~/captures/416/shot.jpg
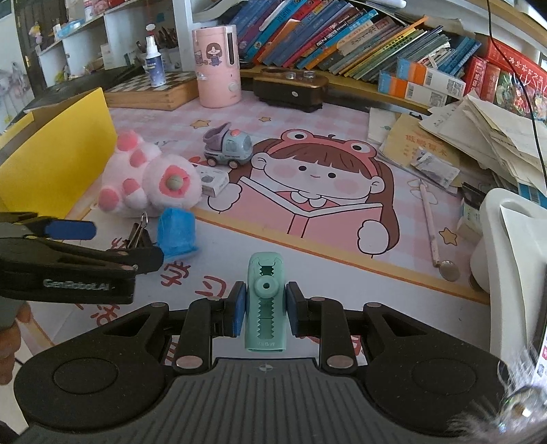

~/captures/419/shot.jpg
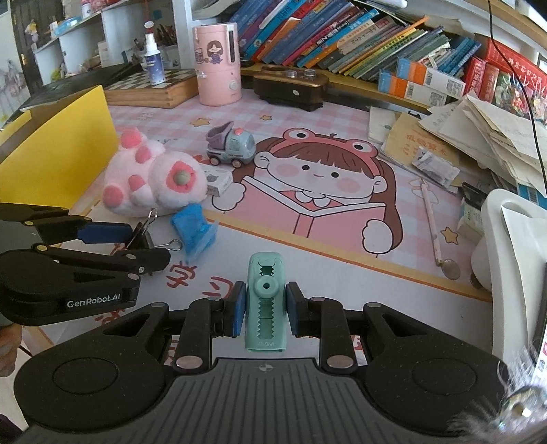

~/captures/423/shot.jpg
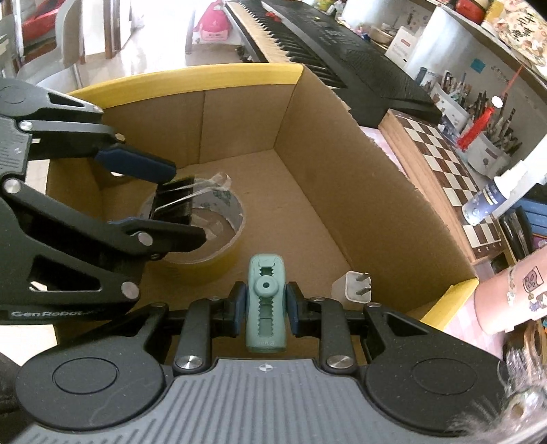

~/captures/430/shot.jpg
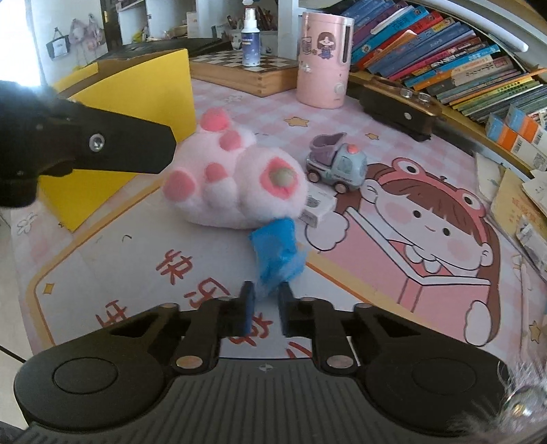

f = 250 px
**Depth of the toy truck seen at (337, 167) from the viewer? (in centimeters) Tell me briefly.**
Roughly 23.1 centimeters from the viewpoint.

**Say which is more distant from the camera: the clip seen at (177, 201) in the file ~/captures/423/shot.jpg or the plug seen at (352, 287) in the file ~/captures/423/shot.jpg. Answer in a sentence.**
I think the plug.

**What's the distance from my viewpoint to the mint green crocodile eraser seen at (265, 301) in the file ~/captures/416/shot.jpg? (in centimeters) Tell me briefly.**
13.3 centimeters.

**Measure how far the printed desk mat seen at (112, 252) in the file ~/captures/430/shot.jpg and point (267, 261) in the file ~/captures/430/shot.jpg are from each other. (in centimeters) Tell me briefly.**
14.0 centimeters or so.

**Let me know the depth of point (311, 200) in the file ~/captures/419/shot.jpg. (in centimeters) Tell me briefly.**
Roughly 27.2 centimeters.

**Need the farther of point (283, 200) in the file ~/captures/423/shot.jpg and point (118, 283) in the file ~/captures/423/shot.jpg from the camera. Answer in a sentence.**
Point (283, 200) in the file ~/captures/423/shot.jpg lies farther out.

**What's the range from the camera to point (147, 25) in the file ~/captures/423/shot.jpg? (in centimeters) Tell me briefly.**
Close to 192.7 centimeters.

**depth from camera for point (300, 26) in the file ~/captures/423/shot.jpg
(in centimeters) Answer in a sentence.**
I'd estimate 59.0 centimeters.

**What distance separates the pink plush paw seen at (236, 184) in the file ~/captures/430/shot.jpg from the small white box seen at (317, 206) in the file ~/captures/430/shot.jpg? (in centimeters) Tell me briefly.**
Roughly 8.1 centimeters.

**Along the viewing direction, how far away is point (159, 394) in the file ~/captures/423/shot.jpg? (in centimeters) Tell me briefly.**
4.2 centimeters or so.

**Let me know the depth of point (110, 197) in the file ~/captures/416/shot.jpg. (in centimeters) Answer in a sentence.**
Its depth is about 20.2 centimeters.

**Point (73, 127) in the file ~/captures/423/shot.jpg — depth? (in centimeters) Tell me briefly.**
Roughly 9.4 centimeters from the viewpoint.

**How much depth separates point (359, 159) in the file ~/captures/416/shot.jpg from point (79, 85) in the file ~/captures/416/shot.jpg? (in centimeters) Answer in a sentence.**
It's 31.0 centimeters farther away.

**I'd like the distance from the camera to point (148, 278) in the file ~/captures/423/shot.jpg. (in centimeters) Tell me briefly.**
Close to 19.3 centimeters.

